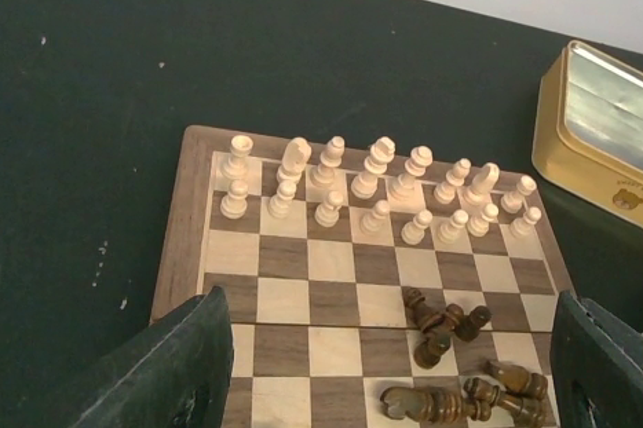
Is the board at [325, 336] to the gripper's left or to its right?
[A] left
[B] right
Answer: A
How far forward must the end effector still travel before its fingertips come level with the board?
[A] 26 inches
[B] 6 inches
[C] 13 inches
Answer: B
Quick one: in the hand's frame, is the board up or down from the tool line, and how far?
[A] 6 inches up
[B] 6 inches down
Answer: B
